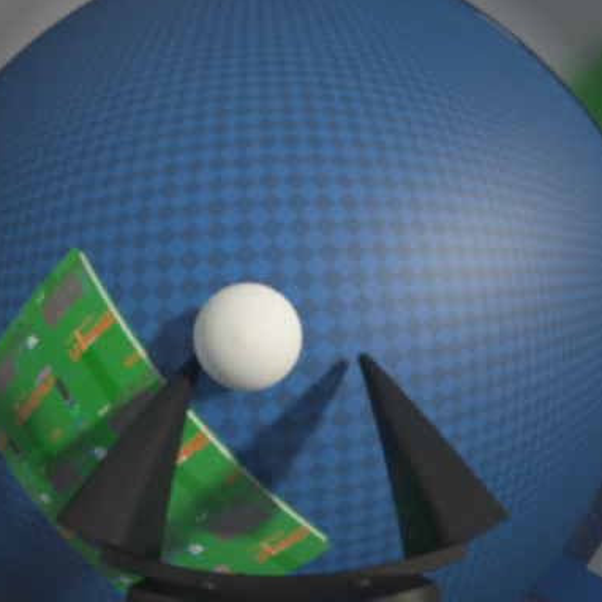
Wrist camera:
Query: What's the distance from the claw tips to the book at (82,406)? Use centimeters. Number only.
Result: 11.5
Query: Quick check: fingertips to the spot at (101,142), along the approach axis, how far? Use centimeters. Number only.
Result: 8.3
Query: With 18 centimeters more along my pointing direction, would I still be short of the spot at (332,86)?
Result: No.
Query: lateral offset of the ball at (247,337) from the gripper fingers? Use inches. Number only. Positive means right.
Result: -0.4
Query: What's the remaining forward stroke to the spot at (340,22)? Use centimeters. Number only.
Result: 19.1
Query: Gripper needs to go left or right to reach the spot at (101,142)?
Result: left
